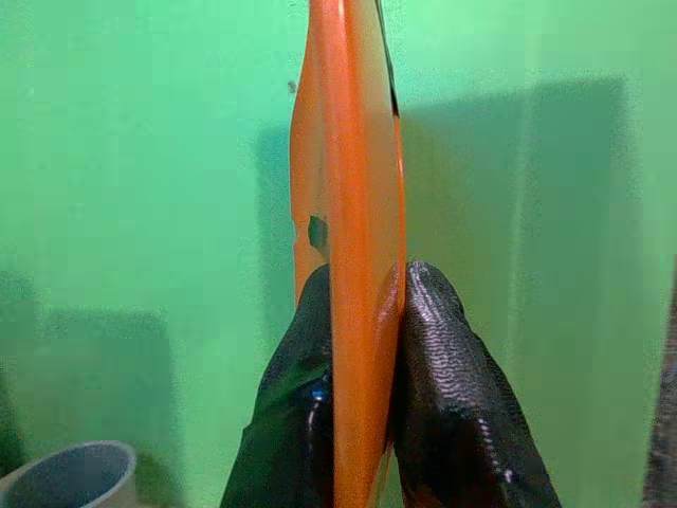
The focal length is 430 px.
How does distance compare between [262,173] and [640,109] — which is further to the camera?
[262,173]

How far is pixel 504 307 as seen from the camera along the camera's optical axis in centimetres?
27.4

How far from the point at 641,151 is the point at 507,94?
0.082 meters

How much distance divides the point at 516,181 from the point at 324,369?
238 millimetres

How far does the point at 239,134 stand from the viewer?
304mm

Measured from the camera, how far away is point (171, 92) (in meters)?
0.313

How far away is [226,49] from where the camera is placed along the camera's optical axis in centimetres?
29.7

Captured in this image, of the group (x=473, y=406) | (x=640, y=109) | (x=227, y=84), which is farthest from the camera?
(x=227, y=84)

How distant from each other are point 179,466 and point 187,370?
8.6 centimetres

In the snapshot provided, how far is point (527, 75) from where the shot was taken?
252 mm

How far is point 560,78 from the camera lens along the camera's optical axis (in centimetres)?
24.7

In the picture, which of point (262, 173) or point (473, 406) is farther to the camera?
point (262, 173)

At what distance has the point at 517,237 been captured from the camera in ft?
0.874

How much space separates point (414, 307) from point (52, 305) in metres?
0.396

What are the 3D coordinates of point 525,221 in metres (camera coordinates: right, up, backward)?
(0.117, 0.018, -0.264)

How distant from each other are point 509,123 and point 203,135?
21.0 centimetres

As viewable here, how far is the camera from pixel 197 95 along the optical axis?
0.308m

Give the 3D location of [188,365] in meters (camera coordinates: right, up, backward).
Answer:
(-0.119, -0.093, -0.340)

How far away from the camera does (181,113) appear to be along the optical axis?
0.313 m

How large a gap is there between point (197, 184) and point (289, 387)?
0.284 m

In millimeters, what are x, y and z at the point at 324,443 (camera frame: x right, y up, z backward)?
(-2, -26, -57)

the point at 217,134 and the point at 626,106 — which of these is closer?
the point at 626,106

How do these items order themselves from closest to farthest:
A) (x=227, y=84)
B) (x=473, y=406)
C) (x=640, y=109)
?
(x=473, y=406) → (x=640, y=109) → (x=227, y=84)
